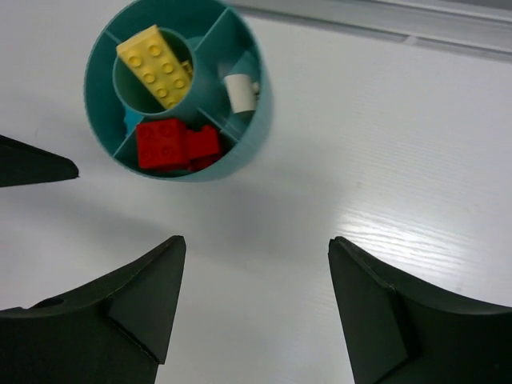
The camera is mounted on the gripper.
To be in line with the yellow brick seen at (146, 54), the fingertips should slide 8 centimetres left.
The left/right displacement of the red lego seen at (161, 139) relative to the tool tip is 7 centimetres left.
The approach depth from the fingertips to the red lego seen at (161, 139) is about 10 centimetres.
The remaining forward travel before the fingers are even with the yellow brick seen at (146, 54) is 14 centimetres.
